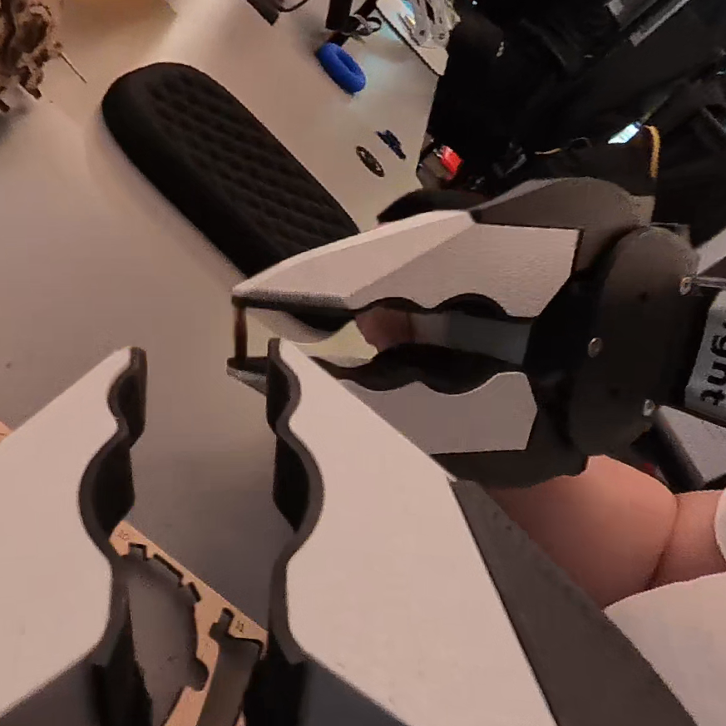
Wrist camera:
**Next: the spot at pixel 31,654 or the spot at pixel 624,60, which is closer to the camera?**
spot at pixel 31,654

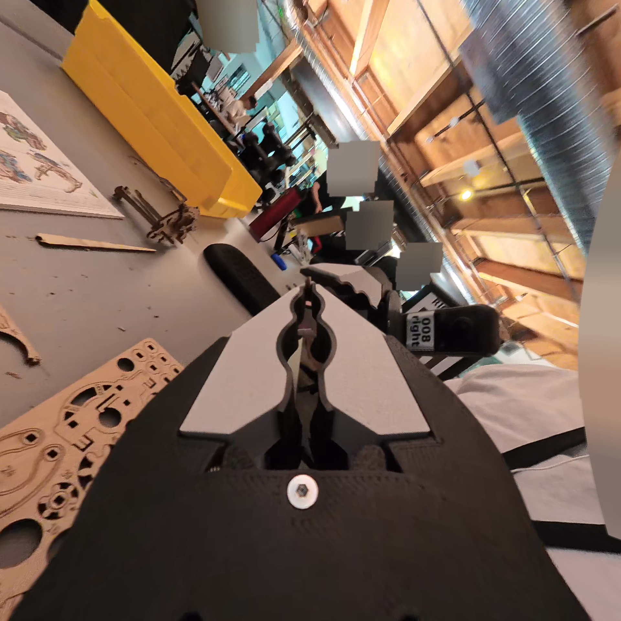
**Next: the spot at pixel 121,297 or the spot at pixel 290,348, which is closer to the camera?**
spot at pixel 290,348

